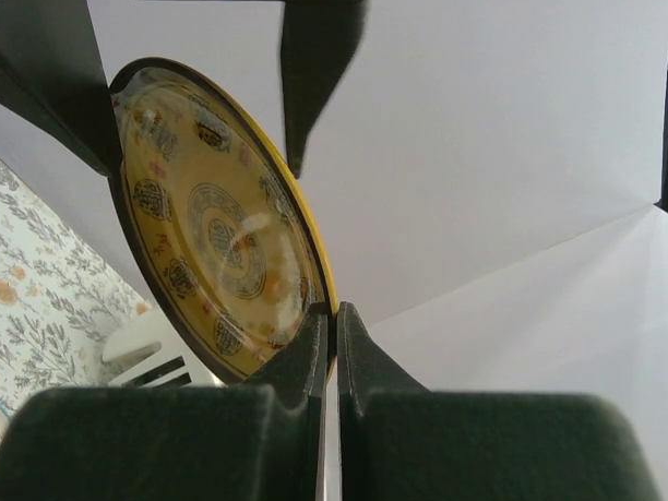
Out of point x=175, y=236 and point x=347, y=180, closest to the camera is point x=175, y=236.
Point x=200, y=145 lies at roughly 0.178 metres from the camera.
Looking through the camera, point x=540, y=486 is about 0.030 metres away.
